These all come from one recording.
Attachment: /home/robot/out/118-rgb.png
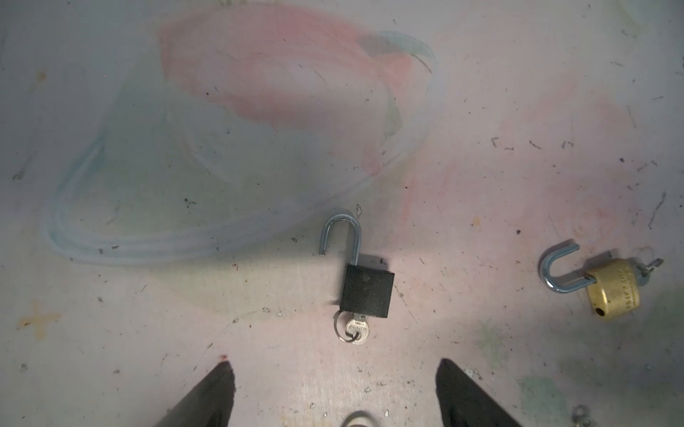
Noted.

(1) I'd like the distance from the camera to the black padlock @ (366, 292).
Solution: 16 cm
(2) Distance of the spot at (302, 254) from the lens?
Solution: 16 cm
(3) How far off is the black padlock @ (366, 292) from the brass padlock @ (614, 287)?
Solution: 18 cm
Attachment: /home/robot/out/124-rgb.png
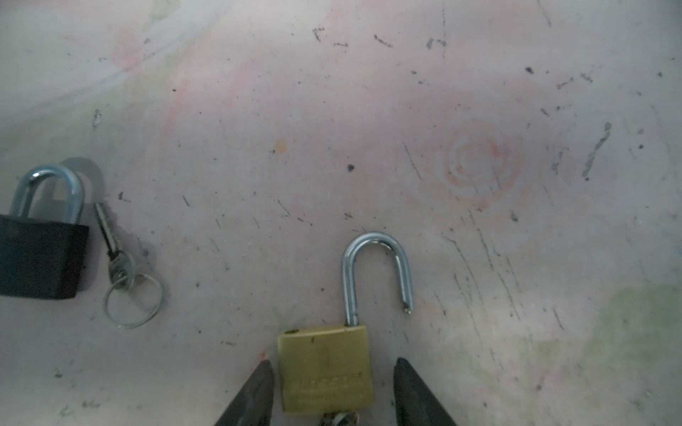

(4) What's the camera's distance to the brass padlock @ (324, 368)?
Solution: 9 cm
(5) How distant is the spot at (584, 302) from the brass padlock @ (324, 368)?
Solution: 11 cm
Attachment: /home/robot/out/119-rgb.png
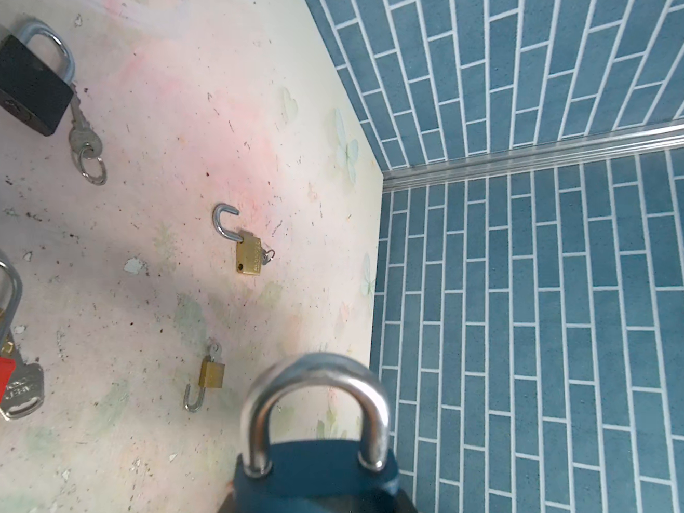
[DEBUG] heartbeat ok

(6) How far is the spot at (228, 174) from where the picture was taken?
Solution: 33 cm
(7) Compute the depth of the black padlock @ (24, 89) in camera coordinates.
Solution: 17 cm
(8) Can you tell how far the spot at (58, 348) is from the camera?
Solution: 18 cm
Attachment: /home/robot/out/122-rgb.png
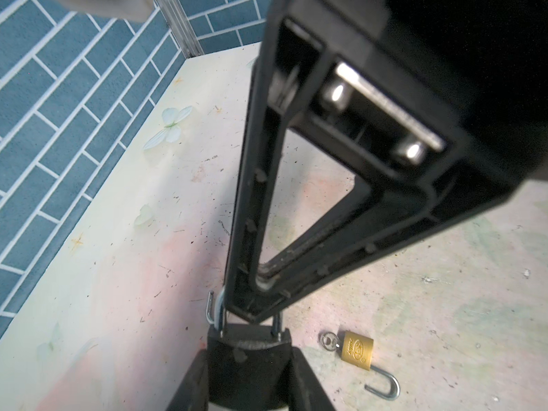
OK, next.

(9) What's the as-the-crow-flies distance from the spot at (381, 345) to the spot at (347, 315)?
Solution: 3 cm
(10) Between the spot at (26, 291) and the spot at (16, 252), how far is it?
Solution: 7 cm
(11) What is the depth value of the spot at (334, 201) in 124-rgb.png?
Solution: 11 cm
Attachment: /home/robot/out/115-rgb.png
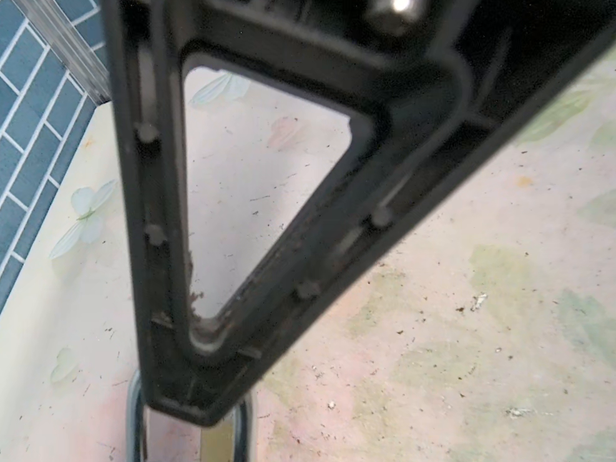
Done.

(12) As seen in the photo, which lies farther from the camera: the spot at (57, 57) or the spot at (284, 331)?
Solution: The spot at (57, 57)
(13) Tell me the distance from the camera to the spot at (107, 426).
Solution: 30 cm
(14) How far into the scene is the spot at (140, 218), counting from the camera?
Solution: 6 cm
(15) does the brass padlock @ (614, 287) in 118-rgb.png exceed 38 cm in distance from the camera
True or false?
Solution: False
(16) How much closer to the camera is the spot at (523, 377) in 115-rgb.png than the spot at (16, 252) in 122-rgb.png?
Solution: 7 cm
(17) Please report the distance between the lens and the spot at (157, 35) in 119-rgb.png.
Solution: 27 cm
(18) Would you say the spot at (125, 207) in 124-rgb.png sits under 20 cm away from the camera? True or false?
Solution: True
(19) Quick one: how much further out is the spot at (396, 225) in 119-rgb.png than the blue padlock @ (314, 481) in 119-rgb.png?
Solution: 78 cm
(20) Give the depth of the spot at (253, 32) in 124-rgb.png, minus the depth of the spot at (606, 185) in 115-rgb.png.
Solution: -18 cm
